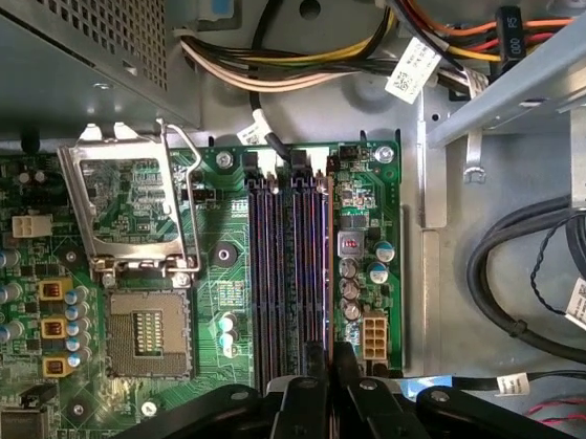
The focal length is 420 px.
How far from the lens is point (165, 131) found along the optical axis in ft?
0.536

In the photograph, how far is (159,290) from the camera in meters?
0.192

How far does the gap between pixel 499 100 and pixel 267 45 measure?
123mm

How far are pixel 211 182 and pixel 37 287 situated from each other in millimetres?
100

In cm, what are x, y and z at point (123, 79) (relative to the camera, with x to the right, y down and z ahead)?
(-5.2, -4.3, 12.8)

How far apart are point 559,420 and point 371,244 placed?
0.405 feet

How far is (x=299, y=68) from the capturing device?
0.182 m

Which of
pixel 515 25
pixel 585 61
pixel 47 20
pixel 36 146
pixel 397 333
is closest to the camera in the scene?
pixel 585 61

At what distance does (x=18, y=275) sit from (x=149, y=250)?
0.231ft

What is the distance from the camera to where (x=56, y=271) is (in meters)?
0.199

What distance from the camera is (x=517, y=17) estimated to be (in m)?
0.154

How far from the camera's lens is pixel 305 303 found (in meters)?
0.182

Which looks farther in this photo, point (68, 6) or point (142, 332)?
point (142, 332)

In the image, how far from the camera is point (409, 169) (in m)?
0.190

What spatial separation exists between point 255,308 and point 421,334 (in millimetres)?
80

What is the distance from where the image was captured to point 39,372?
20.2 cm

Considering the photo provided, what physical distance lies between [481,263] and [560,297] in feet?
0.135

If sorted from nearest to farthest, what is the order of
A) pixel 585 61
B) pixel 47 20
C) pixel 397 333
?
pixel 585 61 → pixel 47 20 → pixel 397 333

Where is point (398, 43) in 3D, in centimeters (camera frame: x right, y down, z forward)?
(4.7, -7.9, 18.5)

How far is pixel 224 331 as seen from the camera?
0.608 ft

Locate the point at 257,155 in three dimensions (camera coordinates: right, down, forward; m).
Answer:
(-0.014, -0.026, 0.171)

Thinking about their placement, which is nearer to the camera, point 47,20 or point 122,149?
point 47,20
